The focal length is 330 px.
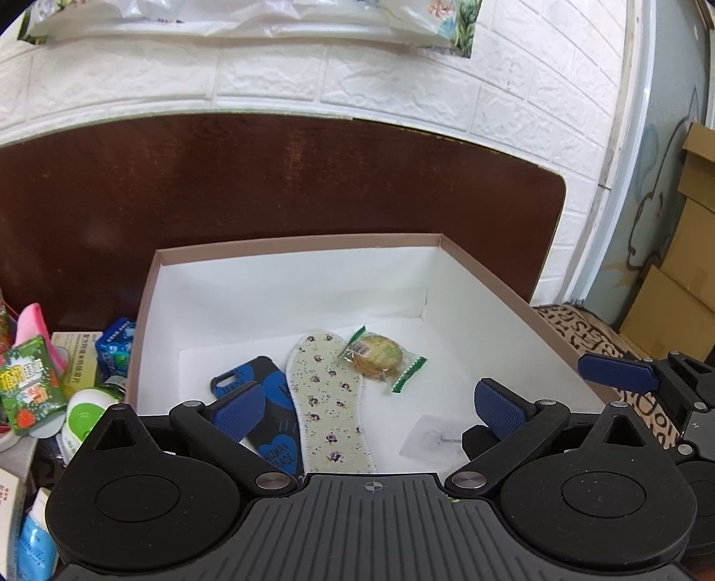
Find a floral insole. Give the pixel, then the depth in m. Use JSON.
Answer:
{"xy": [331, 398], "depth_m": 0.290}

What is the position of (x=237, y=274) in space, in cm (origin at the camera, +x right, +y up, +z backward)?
(-12.4, 2.7, -29.1)

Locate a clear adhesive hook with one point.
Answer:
[431,436]

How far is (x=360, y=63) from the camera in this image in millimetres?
268

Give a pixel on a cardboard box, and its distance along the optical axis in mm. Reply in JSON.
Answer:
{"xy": [148, 313], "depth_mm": 194}

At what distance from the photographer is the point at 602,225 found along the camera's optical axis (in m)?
0.59

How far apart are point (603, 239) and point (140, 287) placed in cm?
81.5

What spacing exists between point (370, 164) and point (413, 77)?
0.390ft

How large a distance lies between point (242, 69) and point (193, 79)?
4.6 centimetres

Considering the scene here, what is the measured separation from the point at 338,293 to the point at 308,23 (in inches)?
10.82

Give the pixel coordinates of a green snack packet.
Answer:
(27, 385)

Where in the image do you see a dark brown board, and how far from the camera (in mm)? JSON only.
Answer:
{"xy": [313, 179], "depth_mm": 287}

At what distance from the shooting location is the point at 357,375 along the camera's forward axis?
0.33 meters

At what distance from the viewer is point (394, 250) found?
0.35 metres

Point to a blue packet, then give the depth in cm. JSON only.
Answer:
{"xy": [116, 344], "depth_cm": 23.2}

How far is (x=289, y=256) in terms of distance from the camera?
30.6 cm

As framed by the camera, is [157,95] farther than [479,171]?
No

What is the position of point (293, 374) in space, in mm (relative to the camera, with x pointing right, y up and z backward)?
(-73, -66, -302)

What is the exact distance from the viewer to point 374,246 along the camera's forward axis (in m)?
0.34

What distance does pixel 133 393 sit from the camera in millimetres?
137

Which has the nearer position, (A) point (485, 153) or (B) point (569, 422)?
(B) point (569, 422)

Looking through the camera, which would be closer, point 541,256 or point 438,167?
point 438,167

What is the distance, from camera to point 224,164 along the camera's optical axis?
9.67 inches
